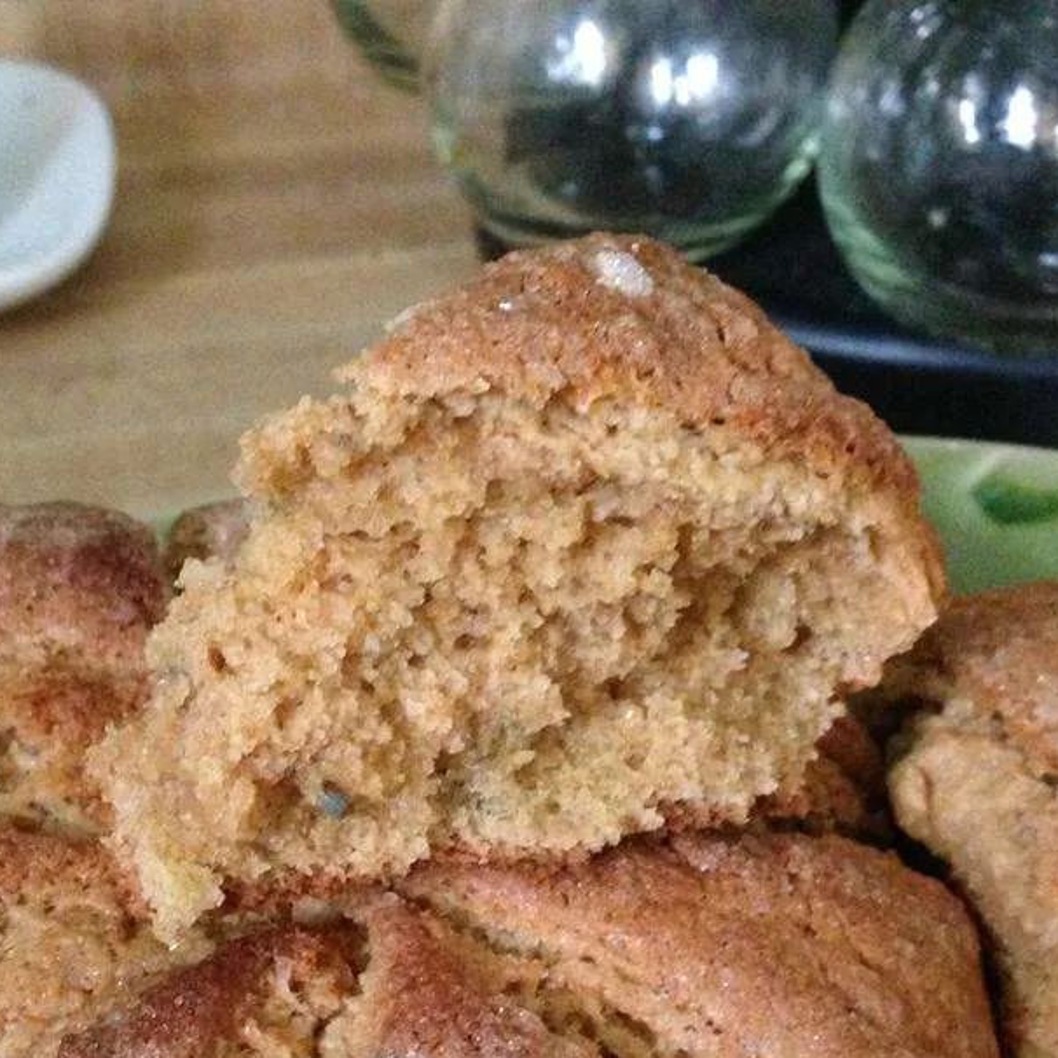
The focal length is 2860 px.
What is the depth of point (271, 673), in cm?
25.8
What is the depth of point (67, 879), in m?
0.270
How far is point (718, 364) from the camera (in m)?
0.256
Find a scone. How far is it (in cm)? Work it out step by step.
Position in the image: (524, 592)
Edge pixels: (112, 809), (866, 411)
Size in the image = √((866 - 112)² + (809 - 411)²) = 853 px
True size ≈ 7.8 cm
Depth = focal length × true size / size in the image = 2860 × 7.8 / 853 = 26.2 cm
